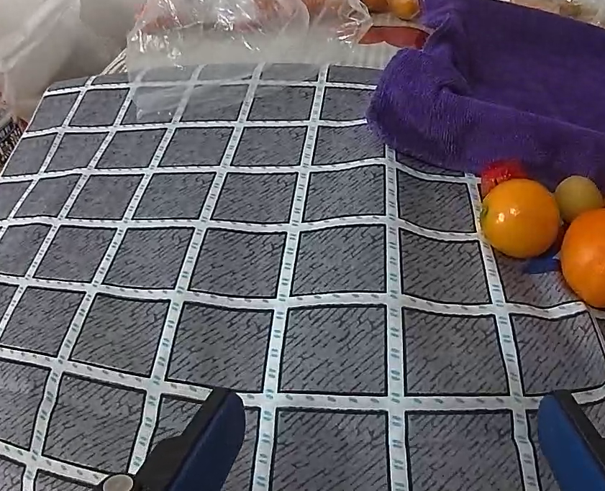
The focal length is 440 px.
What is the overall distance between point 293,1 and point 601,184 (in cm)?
24.6

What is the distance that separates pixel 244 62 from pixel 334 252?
0.565ft

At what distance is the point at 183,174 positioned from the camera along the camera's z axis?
0.735ft

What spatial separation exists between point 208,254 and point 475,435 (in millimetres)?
126

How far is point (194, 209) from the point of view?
0.671ft

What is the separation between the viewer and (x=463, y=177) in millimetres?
209

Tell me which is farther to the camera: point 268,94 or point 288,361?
point 268,94

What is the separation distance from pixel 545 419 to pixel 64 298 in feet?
0.607

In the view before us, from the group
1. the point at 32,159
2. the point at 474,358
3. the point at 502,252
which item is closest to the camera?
the point at 474,358

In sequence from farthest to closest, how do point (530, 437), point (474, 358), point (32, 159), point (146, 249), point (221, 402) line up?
1. point (32, 159)
2. point (146, 249)
3. point (474, 358)
4. point (530, 437)
5. point (221, 402)

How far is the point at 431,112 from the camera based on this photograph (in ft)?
0.648

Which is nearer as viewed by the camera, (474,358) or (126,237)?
(474,358)

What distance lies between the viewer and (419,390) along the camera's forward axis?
0.136 metres

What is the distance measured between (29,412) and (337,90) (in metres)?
0.235

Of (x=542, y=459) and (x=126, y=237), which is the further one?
(x=126, y=237)

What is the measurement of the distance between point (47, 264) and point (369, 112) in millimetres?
176

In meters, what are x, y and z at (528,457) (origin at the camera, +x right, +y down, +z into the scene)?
(0.070, 0.068, 0.116)

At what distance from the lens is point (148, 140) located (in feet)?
0.810

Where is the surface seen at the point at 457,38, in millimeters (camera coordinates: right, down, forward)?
(89, -130, 240)

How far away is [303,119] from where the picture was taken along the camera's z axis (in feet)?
0.807

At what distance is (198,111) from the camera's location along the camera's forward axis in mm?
258

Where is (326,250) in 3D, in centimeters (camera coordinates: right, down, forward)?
(1.0, 0.2, 18.0)

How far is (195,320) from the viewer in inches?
6.48
